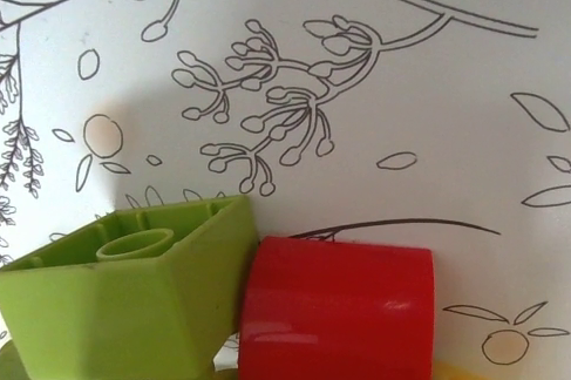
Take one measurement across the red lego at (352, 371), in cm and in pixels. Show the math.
Actual size ≈ 3.1 cm
Edge pixels: (240, 366), (431, 375)
Size in pixels = √((431 − 240)² + (375 − 366)²) = 191 px
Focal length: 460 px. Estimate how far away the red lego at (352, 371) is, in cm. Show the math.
Distance from the camera = focal length × actual size ÷ size in pixels = 460 × 3.1 ÷ 191 = 7.5 cm
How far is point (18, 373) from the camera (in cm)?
9.3
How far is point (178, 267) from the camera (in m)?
0.063
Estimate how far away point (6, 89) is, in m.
0.093
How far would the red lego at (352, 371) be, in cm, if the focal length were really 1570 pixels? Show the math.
Distance from the camera = focal length × actual size ÷ size in pixels = 1570 × 3.1 ÷ 191 = 25.5 cm
